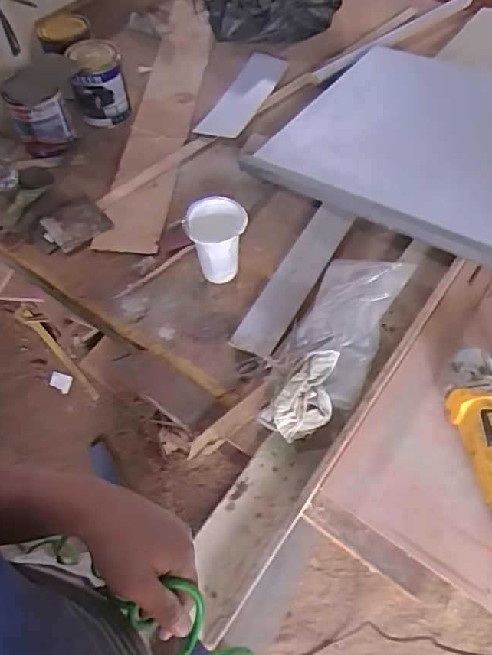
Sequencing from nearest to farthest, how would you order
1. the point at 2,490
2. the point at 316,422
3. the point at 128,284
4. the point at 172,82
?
the point at 2,490 → the point at 316,422 → the point at 128,284 → the point at 172,82

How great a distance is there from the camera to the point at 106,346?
5.204 ft

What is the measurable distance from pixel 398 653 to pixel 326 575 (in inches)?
9.23

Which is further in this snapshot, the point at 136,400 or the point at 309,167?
the point at 136,400

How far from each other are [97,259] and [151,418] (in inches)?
28.84

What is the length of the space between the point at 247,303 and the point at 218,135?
1.314 ft

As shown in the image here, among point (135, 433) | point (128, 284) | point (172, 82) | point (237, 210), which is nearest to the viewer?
point (237, 210)

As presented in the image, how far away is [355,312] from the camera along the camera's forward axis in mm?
796

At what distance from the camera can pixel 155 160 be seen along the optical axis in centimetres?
102.1

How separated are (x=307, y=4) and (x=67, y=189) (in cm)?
66.6

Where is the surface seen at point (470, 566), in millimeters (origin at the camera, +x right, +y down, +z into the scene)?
(277, 296, 652)

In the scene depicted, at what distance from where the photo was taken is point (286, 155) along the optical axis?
3.198ft

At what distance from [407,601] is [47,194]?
125.9cm

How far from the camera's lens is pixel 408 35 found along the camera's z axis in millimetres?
1225

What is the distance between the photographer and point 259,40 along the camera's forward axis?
1183 millimetres

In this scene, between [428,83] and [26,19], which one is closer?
[26,19]

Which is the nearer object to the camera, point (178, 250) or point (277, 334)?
point (277, 334)

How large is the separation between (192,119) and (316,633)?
125.8 centimetres

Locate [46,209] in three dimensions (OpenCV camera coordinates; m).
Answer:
(-0.360, -0.214, 0.934)

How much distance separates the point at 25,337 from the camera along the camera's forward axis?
1.662m

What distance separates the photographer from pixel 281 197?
3.197 ft

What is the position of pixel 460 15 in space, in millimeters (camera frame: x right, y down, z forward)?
(529, -772, 1275)

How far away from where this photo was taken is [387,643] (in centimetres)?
126.5
